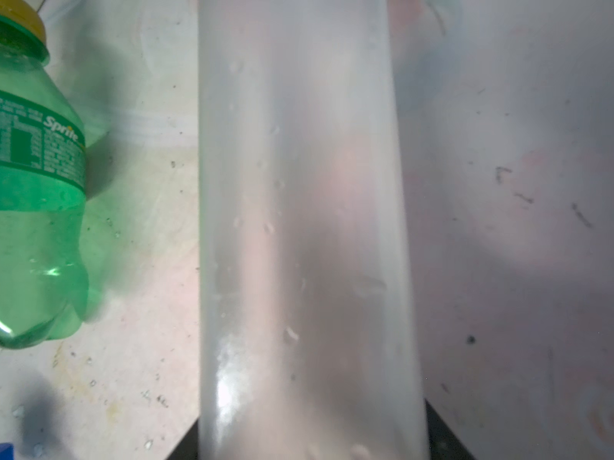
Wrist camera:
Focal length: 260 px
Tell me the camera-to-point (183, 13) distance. Approximately 153 mm
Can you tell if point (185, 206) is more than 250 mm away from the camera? No
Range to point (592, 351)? Approximately 88 mm
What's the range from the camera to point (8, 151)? Approximately 113 mm
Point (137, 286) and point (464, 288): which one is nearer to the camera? Point (464, 288)
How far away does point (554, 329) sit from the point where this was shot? Approximately 92 mm
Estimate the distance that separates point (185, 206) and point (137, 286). Approximately 46 mm
